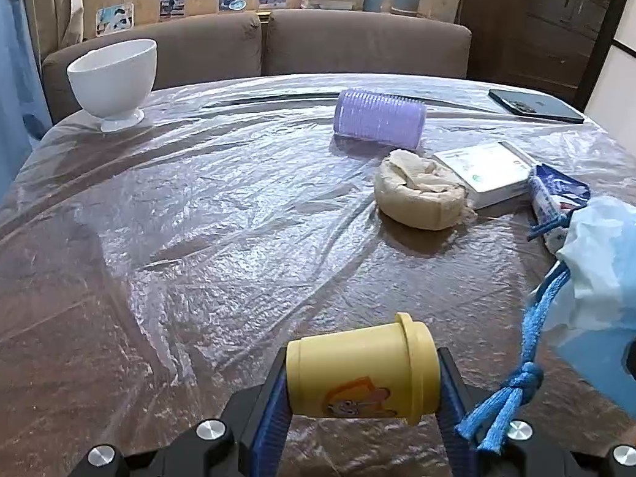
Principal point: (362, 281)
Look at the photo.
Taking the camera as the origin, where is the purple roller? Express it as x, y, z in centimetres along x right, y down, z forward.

(1.5, -11.5, 27.2)

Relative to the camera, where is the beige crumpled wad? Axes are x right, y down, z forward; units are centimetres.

(3.4, -4.5, 21.4)

